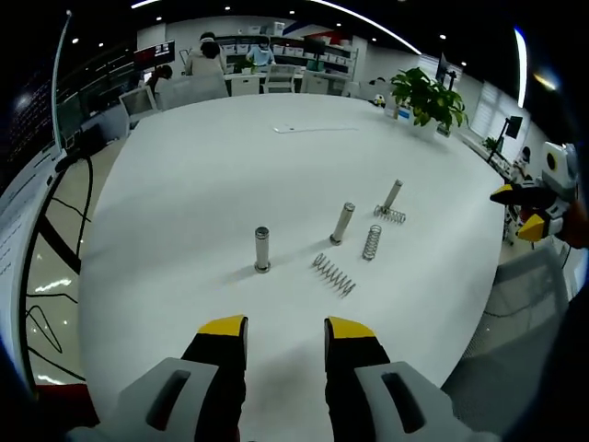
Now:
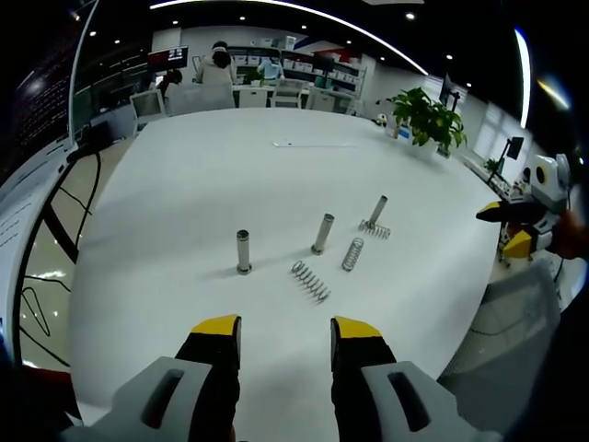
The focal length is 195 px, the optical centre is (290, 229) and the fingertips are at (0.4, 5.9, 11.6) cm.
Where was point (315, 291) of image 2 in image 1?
[339, 284]
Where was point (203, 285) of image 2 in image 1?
[221, 289]
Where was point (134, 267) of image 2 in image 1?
[142, 276]
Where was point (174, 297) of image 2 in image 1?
[190, 305]
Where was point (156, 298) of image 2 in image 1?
[170, 308]
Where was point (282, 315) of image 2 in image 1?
[307, 313]
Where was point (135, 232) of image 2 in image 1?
[138, 238]
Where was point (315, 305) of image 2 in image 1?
[340, 298]
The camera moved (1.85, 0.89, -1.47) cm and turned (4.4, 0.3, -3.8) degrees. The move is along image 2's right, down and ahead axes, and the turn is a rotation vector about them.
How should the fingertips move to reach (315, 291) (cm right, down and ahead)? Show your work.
Match in image 1: (339, 284)
Lens distortion: small
Without the rotation = (339, 284) rotated by (-4.4, -0.3, 3.8) degrees = (335, 304)
Disparity in x = 335 - 315 = 20 px
Pixels from centre = 335 - 290 = 45 px
Depth = (focal length * move right - pixels from centre * move ahead) / disparity = (195 * 1.85 - 45 * (-1.47)) / 20 = (360.75 - (-66.15)) / 20 = 426.9 / 20 = 21.3 cm
Right of the camera ≈ 2.8 cm
Down from the camera ≈ 7.0 cm
From the fingertips = (right, down, depth) - fingertips = (2.8, 7.0, 21.3) - (0.4, 5.9, 11.6) = (2.4, 1.1, 9.7) cm
Would closing now pinch that exact spot? no
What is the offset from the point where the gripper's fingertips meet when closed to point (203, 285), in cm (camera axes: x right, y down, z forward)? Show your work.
Match in image 1: (221, 289)
Lens distortion: too large to triangulate
Depth by eye ≈ 19.1 cm
Right of the camera ≈ -9.4 cm
Down from the camera ≈ 6.1 cm
From the fingertips = (right, down, depth) - fingertips = (-9.4, 6.1, 19.1) - (0.4, 5.9, 11.6) = (-9.8, 0.2, 7.5) cm
Would closing now pinch that exact spot? no
